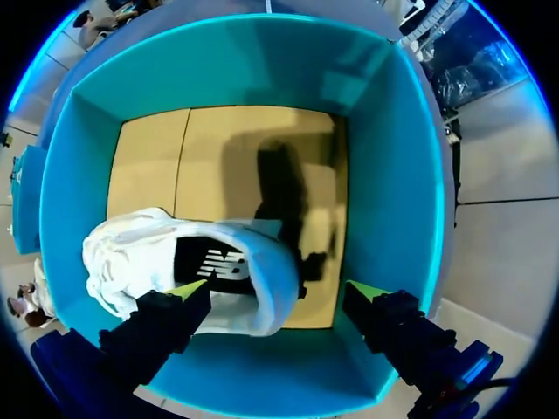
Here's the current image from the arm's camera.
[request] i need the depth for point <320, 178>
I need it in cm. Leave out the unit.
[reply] 21.0
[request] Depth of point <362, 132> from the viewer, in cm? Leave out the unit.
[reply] 17.1
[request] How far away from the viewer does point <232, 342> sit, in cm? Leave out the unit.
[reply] 16.4
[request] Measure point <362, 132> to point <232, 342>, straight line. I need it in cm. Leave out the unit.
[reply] 27.0
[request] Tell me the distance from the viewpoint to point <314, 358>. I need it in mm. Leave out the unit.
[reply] 144
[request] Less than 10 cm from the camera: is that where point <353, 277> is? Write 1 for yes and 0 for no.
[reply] 0
